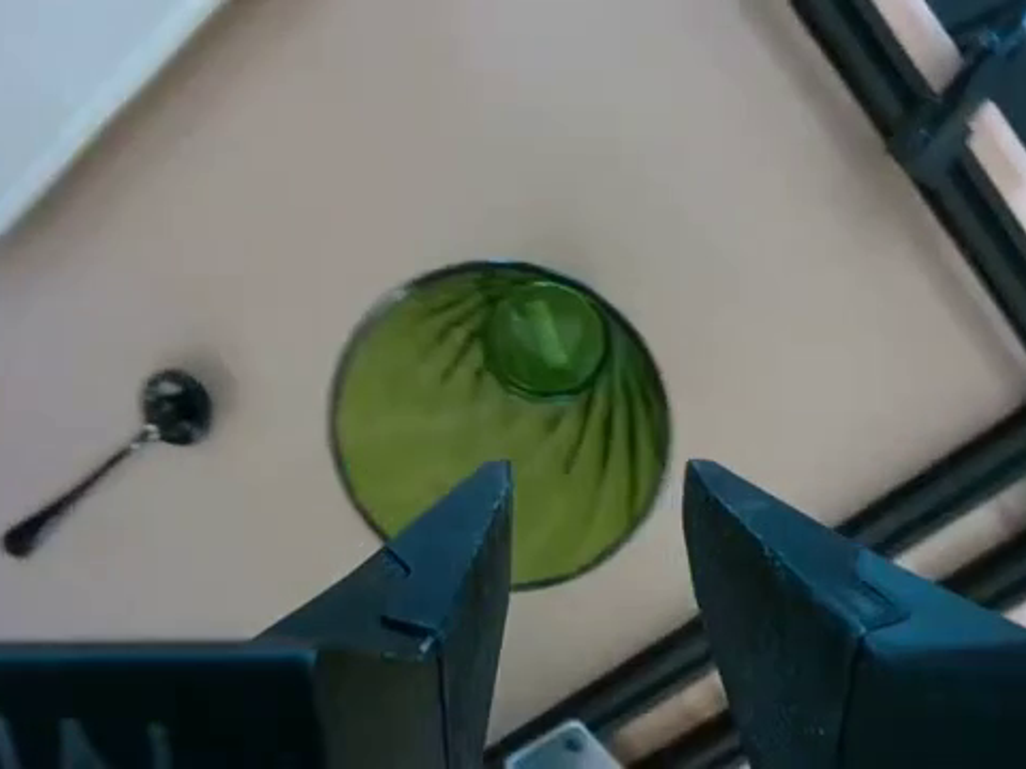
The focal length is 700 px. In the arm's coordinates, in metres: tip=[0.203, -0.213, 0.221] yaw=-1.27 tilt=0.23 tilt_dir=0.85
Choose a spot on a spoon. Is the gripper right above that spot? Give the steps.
Spoon: at (178, 409)
Spot straight below the gripper: (630, 341)
Gap right in the image ≈ -0.220 m
Gap up in the image ≈ -0.033 m
Image right, in the arm's axes = (cos(yaw), sin(yaw)) = (cos(-1.27), sin(-1.27)) = (0.296, -0.955)
Image up, in the arm's axes = (-sin(yaw), cos(yaw)) = (0.955, 0.296)
Move = gap right × image right + gap up × image up = -0.220 × (0.296, -0.955) + (-0.033) × (0.955, 0.296) = (-0.097, 0.200) m
Goal = tip + move = (0.203, -0.213) + (-0.097, 0.200) = (0.106, -0.013) m
Distance to move = √((-0.097)² + 0.200²) = 0.222 m
Lined up (within 0.02 m)? 0.222 ≥ 0.02, so no
